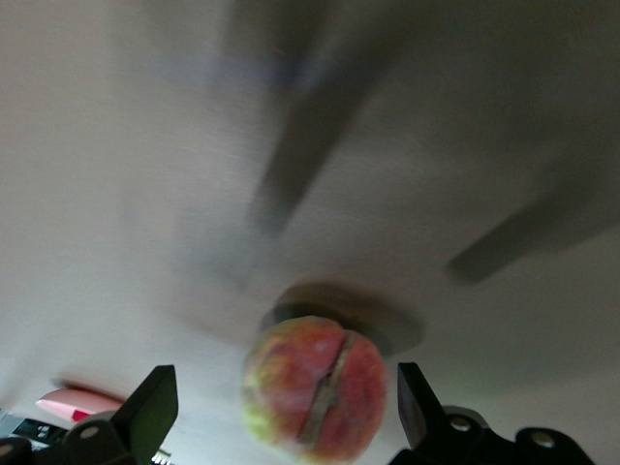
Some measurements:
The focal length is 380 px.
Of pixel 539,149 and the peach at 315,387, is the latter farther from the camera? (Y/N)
Y
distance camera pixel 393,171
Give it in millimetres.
123mm
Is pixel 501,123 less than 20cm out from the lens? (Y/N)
Y
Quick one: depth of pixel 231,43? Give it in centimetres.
10.4cm
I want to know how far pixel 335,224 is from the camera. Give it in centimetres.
14.9cm
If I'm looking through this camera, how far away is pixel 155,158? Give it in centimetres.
14.6cm
